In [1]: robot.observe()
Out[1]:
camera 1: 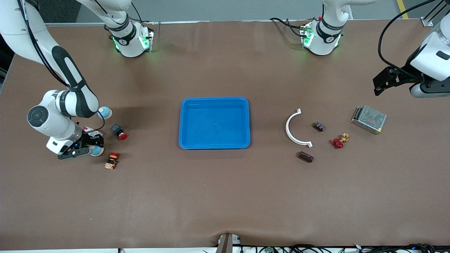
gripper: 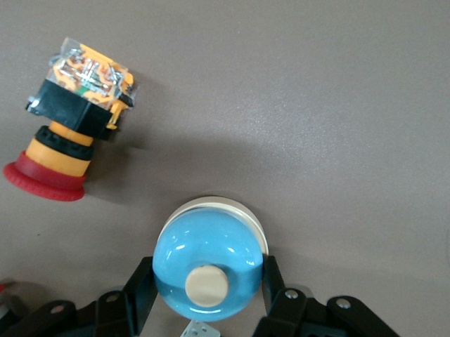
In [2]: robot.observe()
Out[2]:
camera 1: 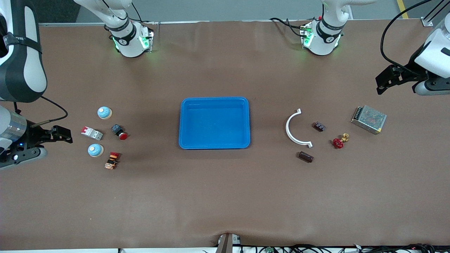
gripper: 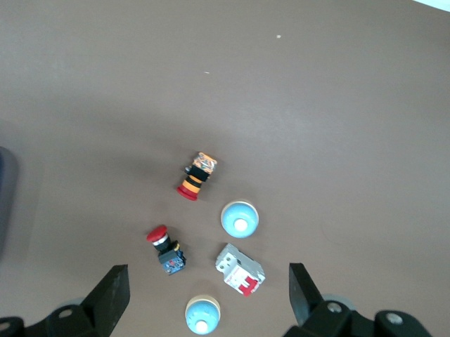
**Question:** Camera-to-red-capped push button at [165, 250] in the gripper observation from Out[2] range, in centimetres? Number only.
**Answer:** 46.1

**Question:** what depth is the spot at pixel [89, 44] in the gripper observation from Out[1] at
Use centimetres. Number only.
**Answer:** 15.6

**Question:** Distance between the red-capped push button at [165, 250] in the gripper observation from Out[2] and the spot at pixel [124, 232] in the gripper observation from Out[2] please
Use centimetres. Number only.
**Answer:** 8.3

